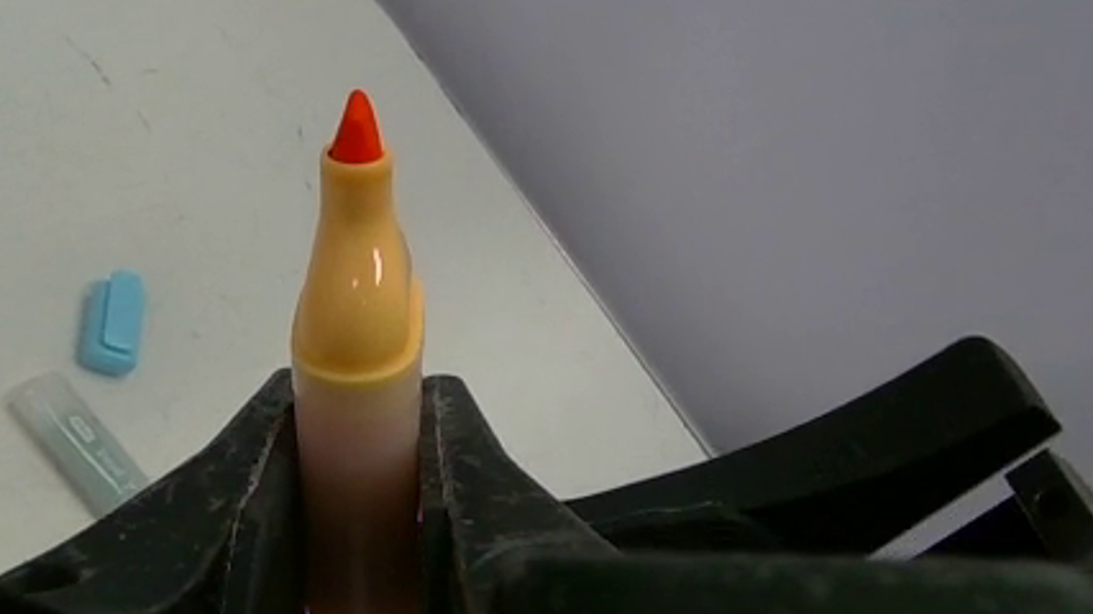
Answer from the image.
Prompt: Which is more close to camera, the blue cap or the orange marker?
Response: The orange marker.

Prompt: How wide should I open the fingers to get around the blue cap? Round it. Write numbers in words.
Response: One inch.

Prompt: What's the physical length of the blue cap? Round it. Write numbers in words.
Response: Two inches.

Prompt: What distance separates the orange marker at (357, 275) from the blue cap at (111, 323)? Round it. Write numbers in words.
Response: Fourteen inches.

